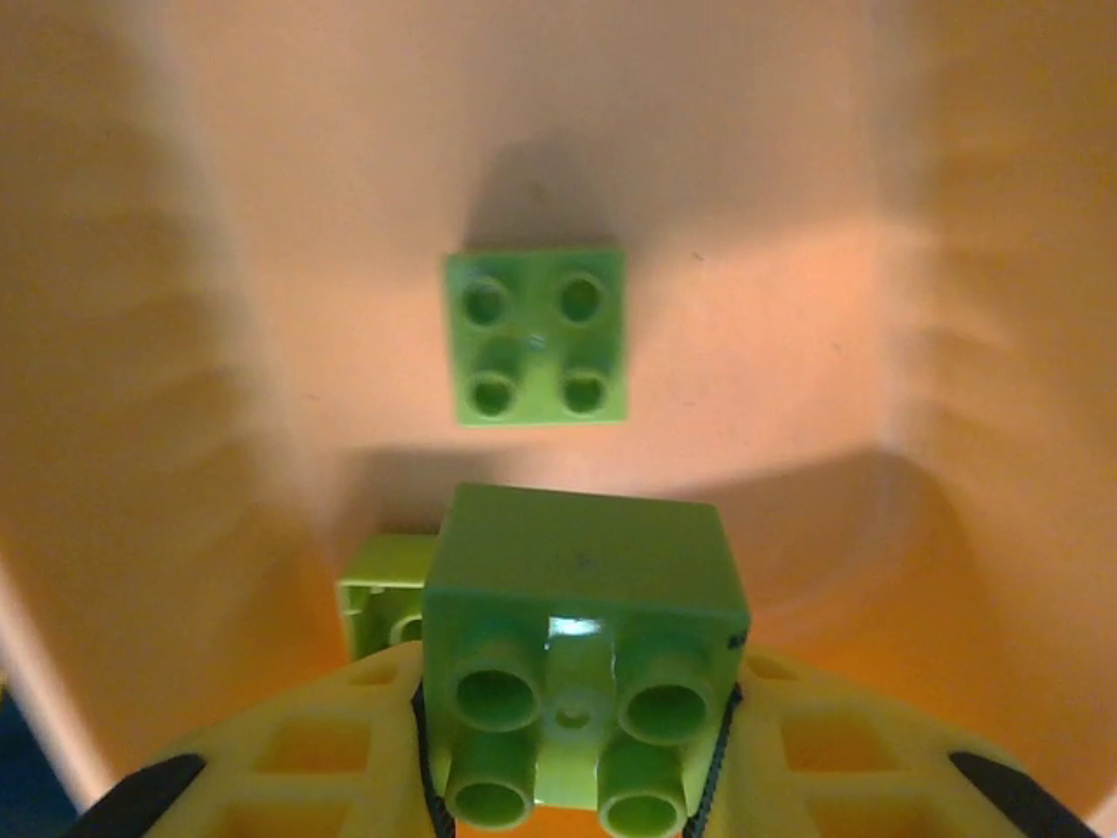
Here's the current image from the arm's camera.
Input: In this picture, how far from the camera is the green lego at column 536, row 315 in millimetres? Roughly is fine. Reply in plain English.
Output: Approximately 120 mm.
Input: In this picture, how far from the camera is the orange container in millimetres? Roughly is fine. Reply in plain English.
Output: Approximately 129 mm.
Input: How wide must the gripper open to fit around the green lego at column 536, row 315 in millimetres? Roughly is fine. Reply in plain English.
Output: Probably around 30 mm.
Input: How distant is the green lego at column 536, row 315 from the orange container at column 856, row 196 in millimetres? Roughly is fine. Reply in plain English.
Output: roughly 66 mm
